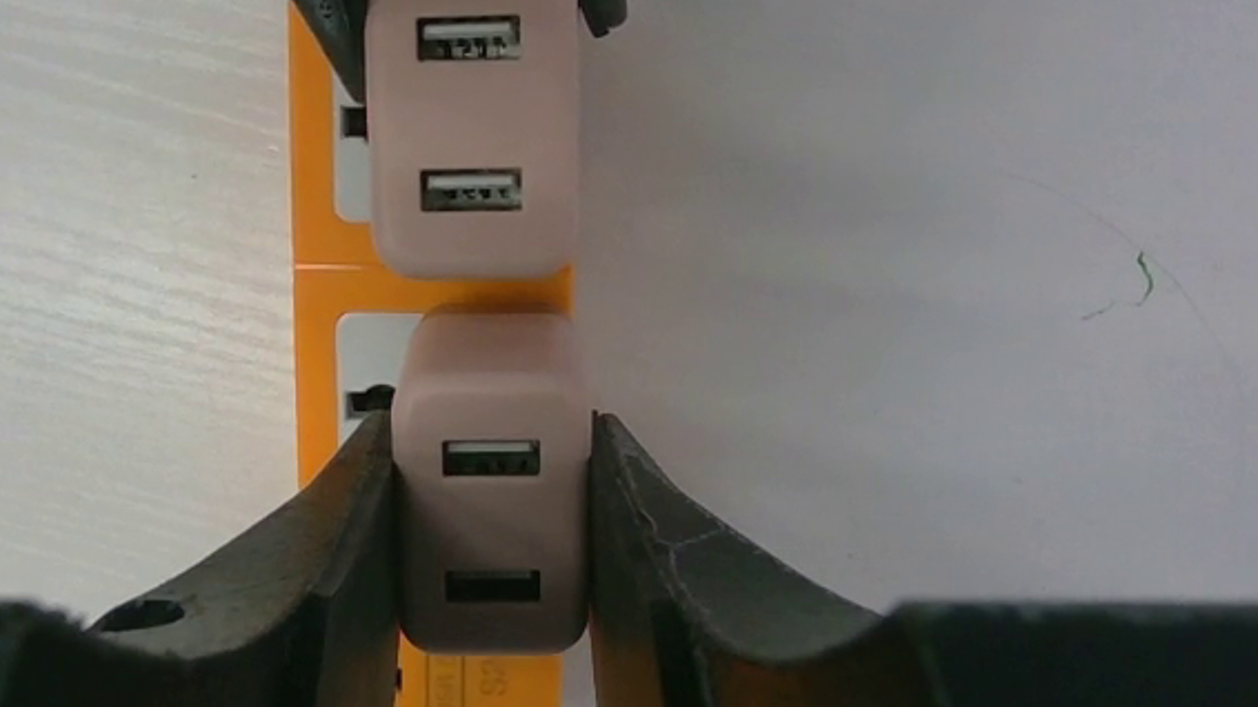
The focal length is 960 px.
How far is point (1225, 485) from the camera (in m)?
0.21
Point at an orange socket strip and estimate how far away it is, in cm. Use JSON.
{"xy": [478, 705], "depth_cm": 17.9}
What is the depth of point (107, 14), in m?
0.19
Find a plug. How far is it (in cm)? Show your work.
Position in the image: (472, 27)
Edges: (367, 112), (578, 112)
Span in pixels = 578 - 367 = 211 px
True span ≈ 2.7 cm
Depth = focal length × true span / span in pixels = 960 × 2.7 / 211 = 12.3 cm
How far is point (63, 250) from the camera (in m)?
0.20
